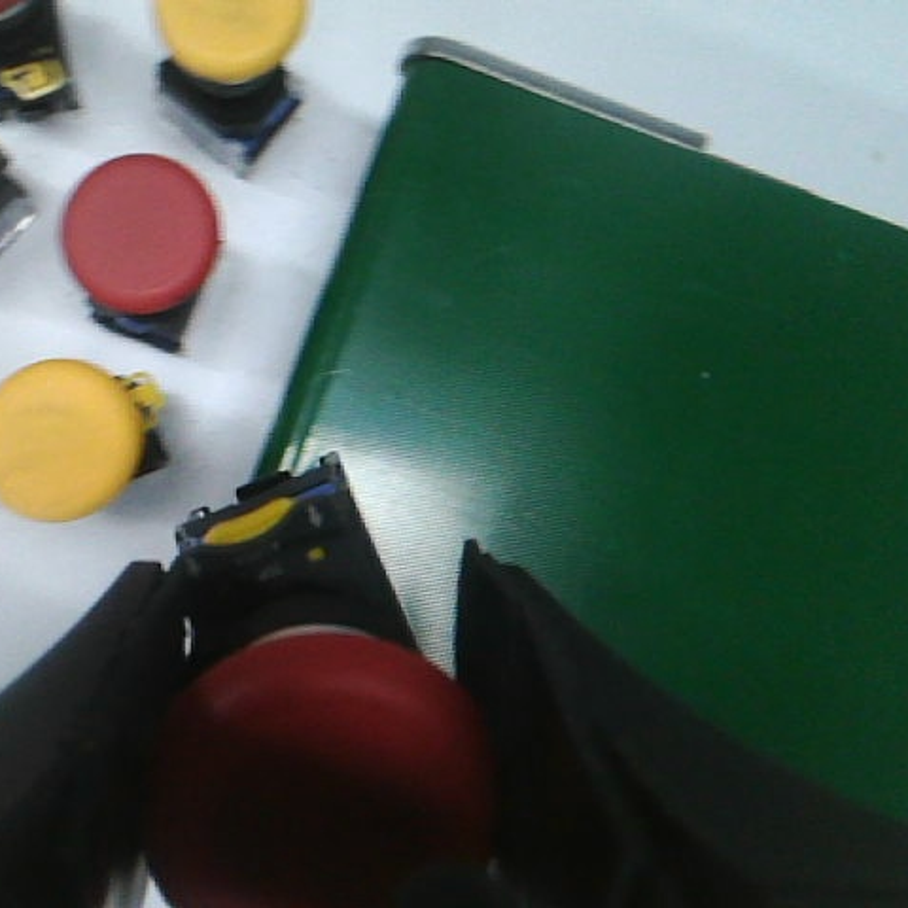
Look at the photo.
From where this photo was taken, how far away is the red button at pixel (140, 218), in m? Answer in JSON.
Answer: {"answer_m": 0.222}
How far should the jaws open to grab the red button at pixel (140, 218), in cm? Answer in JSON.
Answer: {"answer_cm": 3.7}
